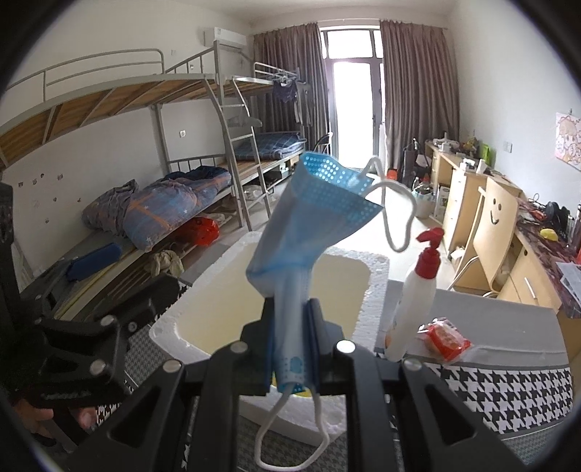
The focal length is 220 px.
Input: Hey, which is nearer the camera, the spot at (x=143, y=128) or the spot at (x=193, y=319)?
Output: the spot at (x=193, y=319)
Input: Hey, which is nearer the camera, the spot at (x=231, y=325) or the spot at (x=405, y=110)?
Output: the spot at (x=231, y=325)
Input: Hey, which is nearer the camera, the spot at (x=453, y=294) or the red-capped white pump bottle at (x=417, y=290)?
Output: the red-capped white pump bottle at (x=417, y=290)
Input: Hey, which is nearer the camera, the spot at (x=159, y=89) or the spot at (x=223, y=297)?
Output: the spot at (x=223, y=297)
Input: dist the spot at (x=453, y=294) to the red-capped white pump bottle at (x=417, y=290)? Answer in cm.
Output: 23.3 cm
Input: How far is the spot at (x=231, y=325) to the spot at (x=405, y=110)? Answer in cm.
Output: 356.2 cm
